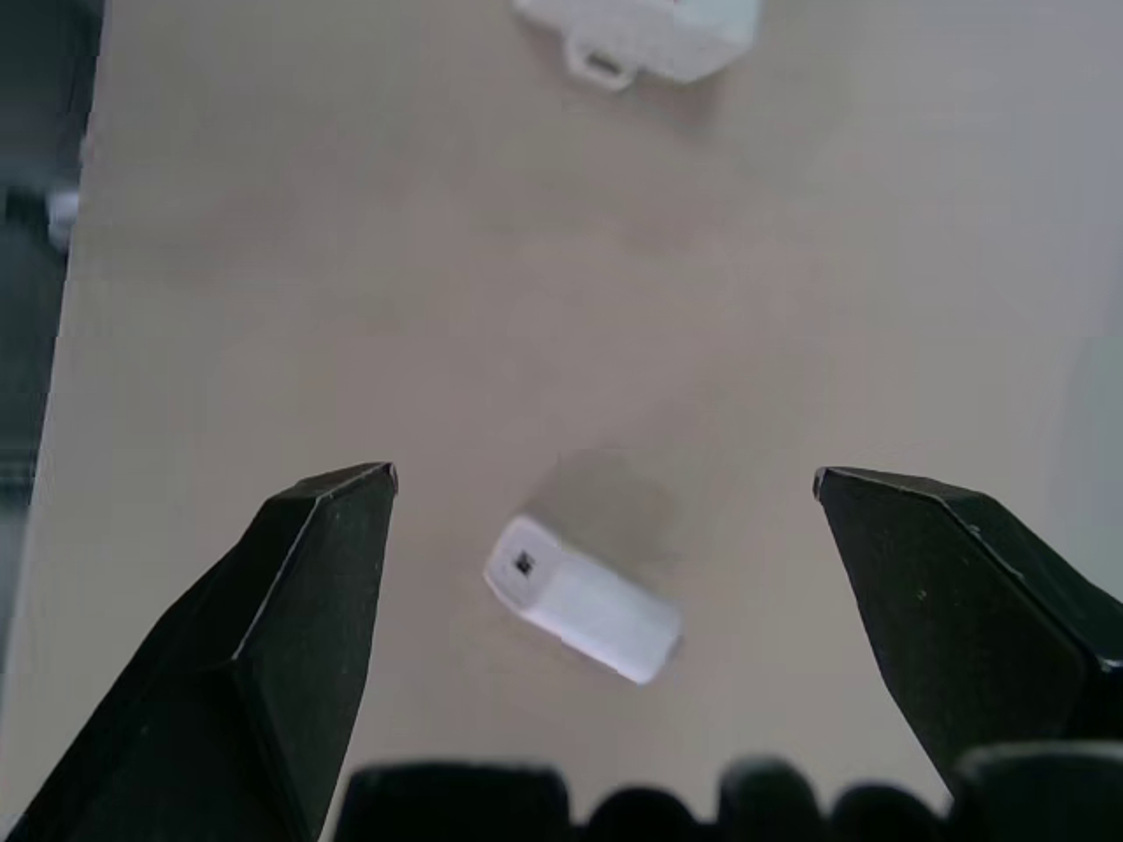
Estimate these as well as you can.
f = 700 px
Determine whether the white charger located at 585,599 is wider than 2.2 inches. Nope
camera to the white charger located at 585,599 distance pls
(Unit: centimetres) 18.9 centimetres
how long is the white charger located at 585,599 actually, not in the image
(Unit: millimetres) 61 millimetres
